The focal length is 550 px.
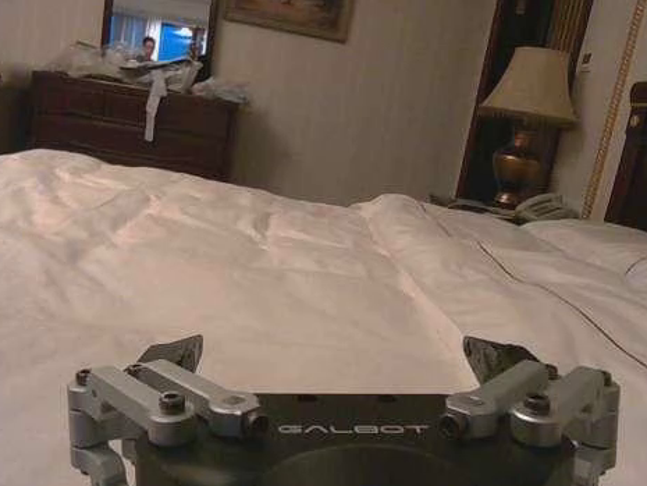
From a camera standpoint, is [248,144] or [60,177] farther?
[248,144]

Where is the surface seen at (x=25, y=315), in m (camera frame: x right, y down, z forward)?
(-0.345, 0.084, 0.621)

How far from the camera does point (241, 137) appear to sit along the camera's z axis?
3722mm

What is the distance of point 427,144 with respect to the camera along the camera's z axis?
12.690 ft

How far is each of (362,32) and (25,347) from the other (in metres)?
3.50

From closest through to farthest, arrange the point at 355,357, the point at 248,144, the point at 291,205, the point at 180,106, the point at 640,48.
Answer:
the point at 355,357
the point at 291,205
the point at 640,48
the point at 180,106
the point at 248,144

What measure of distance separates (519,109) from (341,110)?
158.0 cm

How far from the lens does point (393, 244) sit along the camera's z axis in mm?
1240

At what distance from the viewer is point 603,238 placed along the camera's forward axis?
1.64 meters

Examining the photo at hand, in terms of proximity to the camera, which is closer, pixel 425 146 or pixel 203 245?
pixel 203 245

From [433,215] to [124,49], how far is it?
2.65 m

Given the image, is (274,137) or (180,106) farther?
(274,137)

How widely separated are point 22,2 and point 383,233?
3.26 metres

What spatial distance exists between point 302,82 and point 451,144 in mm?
1143

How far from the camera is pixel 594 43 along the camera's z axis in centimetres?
245.6

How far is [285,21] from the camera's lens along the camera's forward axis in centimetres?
356.0

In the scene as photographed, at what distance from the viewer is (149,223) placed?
1.10 metres

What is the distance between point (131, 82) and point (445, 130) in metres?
2.13

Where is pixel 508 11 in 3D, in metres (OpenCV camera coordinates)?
(1.223, -1.530, 3.557)

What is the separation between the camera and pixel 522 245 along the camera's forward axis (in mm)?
1305

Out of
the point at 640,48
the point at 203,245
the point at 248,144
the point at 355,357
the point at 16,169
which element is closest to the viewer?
the point at 355,357

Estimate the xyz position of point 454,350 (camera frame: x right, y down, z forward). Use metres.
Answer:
(0.161, 0.132, 0.680)

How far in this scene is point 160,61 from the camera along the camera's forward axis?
320.3 centimetres
